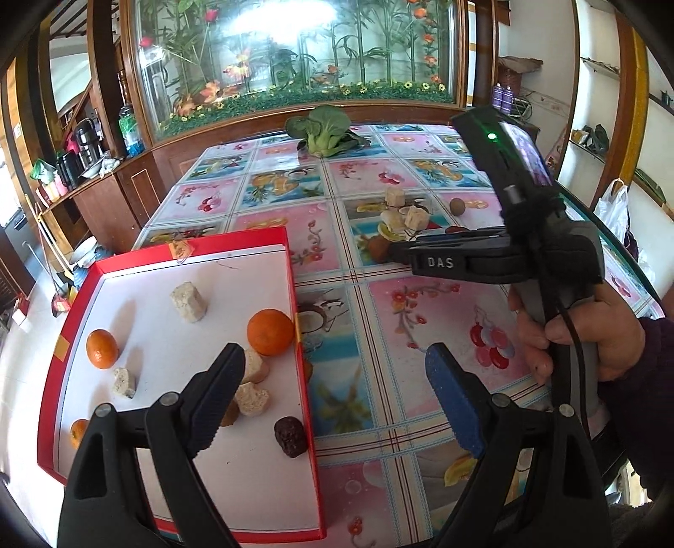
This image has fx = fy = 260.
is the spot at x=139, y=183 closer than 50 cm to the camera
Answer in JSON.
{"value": false}

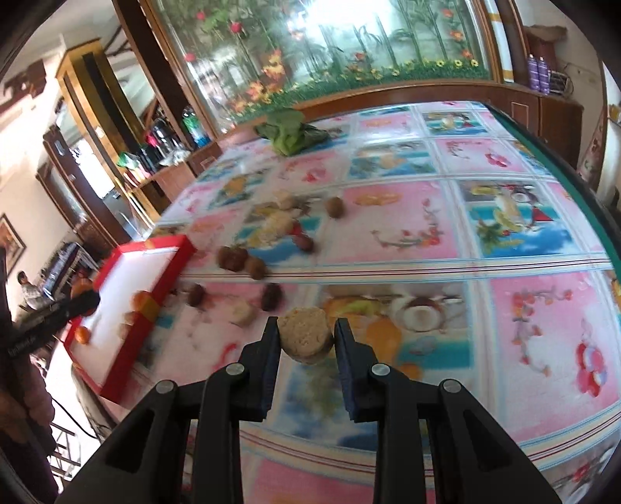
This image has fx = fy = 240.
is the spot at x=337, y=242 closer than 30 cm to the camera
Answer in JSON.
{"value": true}

